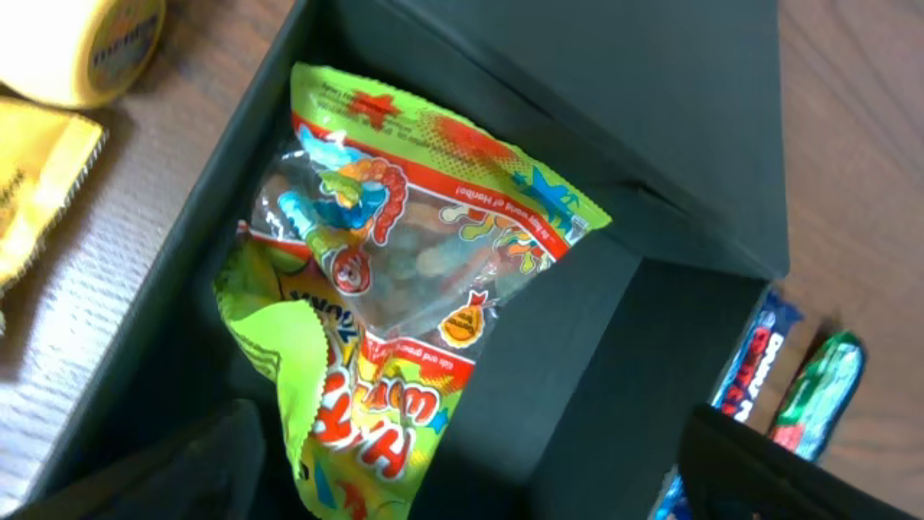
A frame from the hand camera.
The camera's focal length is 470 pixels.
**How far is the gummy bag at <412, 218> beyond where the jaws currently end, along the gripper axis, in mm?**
96

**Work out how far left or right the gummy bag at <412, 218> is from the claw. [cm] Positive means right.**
-2.0

